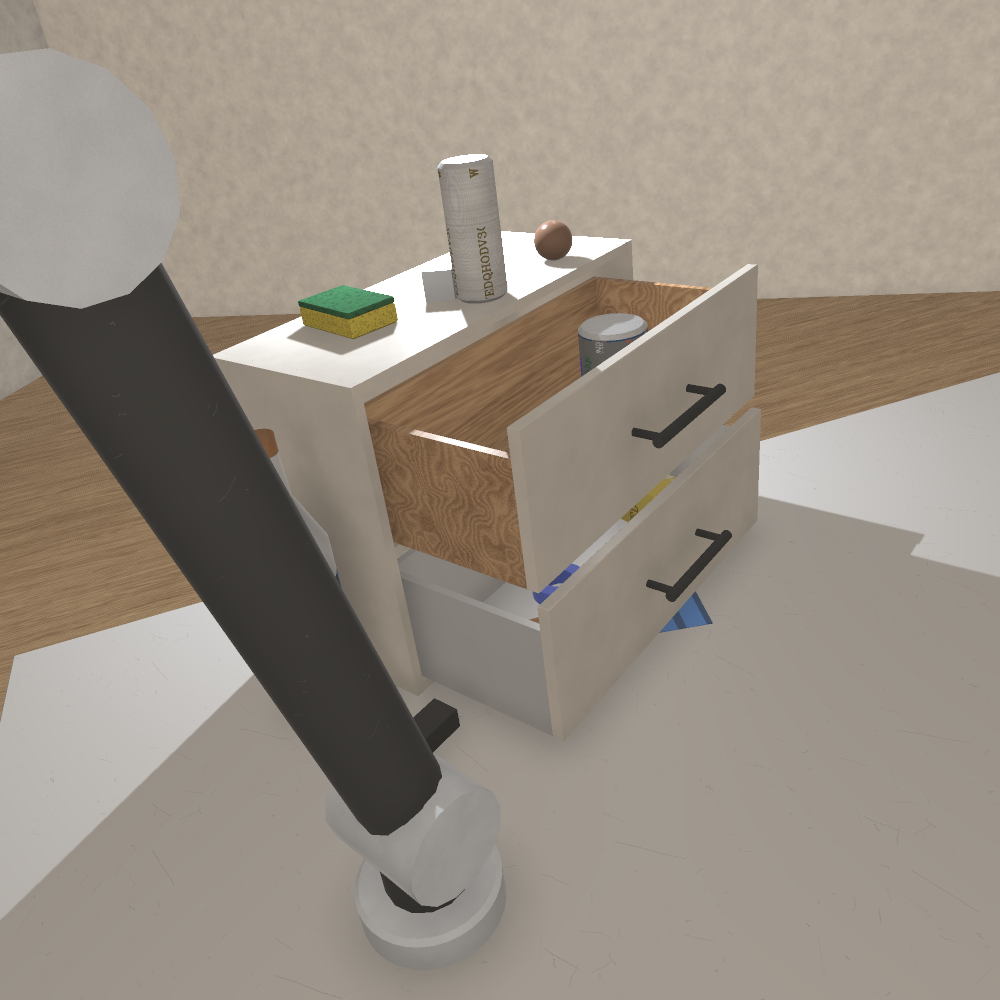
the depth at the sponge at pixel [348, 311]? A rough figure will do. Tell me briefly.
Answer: The sponge at pixel [348, 311] sits 32 inches from the camera.
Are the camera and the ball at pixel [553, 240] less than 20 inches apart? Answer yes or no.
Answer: no
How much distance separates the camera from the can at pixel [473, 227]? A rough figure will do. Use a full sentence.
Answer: In this image, the depth of the can at pixel [473, 227] is roughly 33 inches.
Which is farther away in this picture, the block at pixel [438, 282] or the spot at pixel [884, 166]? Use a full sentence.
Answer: Of the block at pixel [438, 282] and the spot at pixel [884, 166], the camera is farther from the spot at pixel [884, 166].
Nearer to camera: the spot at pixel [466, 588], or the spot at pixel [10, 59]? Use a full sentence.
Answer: Comparing the spot at pixel [466, 588] and the spot at pixel [10, 59], the smaller distance from the camera belongs to the spot at pixel [10, 59].
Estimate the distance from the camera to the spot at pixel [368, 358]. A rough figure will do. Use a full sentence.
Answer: In this image, the depth of the spot at pixel [368, 358] is roughly 31 inches.
